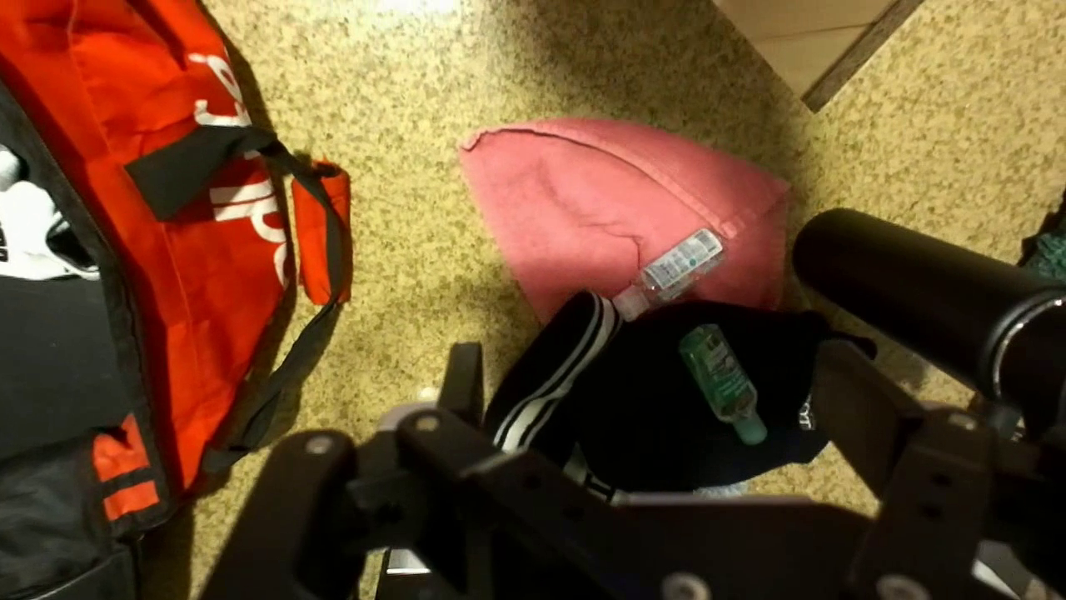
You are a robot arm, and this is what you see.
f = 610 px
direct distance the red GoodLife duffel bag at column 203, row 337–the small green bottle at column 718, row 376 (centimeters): 38
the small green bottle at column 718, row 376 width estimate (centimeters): 4
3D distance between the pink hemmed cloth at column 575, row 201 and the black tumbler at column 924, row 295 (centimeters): 25
